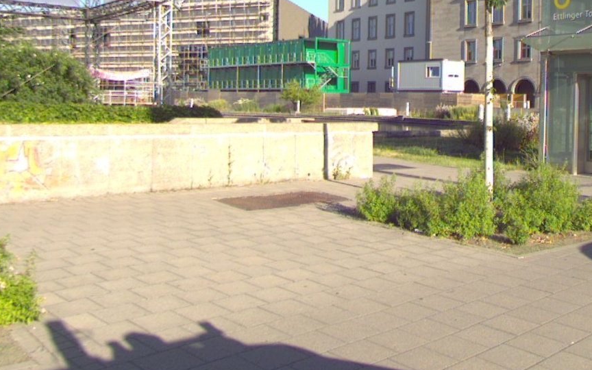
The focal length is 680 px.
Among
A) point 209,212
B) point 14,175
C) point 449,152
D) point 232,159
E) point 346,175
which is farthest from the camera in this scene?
point 449,152

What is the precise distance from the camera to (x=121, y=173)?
374 inches

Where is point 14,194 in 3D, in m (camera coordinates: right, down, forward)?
(-3.40, 0.09, 8.78)

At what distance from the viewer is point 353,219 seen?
781 centimetres

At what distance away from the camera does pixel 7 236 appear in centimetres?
671

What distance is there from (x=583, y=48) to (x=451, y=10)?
62.8 meters

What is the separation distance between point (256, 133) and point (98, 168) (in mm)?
2477

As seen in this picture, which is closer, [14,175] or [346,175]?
[14,175]

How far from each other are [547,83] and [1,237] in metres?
11.7

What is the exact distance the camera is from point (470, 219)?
711 cm

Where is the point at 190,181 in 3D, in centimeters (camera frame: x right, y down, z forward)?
(-149, -7, 1010)

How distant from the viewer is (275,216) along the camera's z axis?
25.8 ft

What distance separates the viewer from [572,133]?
14446 millimetres

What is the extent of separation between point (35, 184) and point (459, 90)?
57173 millimetres

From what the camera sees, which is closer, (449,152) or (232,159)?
(232,159)

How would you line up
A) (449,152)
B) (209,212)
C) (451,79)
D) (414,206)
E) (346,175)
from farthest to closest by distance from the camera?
(451,79)
(449,152)
(346,175)
(209,212)
(414,206)

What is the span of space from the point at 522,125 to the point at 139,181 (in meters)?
13.2

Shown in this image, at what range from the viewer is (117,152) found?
30.9ft

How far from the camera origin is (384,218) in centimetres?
796

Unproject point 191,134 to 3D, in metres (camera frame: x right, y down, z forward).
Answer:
(-1.49, -0.71, 10.04)

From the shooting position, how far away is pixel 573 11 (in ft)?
45.4

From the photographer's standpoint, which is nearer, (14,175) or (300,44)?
(14,175)

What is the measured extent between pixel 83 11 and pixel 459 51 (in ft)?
192
